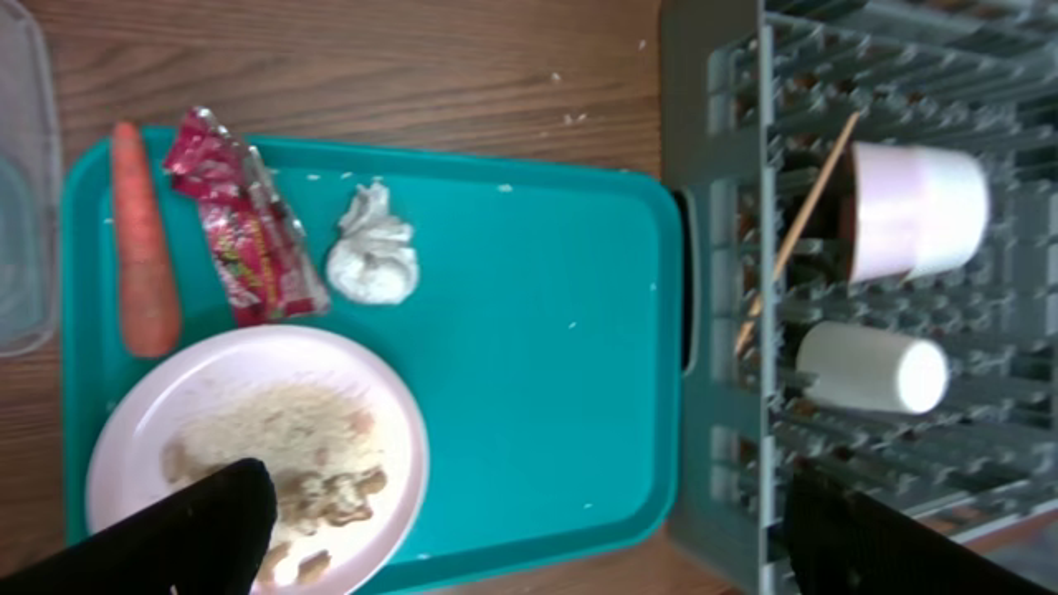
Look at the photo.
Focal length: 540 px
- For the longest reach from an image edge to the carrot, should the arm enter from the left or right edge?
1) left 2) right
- 2)
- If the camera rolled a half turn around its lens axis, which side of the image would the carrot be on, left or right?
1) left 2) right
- 2)
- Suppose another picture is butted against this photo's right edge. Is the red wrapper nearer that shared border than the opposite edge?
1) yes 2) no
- 2)
